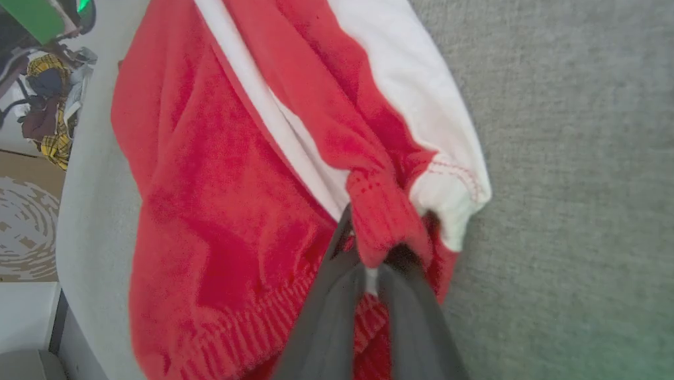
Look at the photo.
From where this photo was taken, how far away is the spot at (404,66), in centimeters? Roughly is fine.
10 centimeters
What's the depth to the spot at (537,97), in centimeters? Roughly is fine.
8 centimeters
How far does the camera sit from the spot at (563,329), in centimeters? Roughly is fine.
7 centimeters
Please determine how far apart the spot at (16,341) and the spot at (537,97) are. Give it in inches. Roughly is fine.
82 inches
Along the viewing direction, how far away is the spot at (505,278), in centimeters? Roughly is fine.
8 centimeters
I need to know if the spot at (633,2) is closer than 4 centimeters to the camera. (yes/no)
no
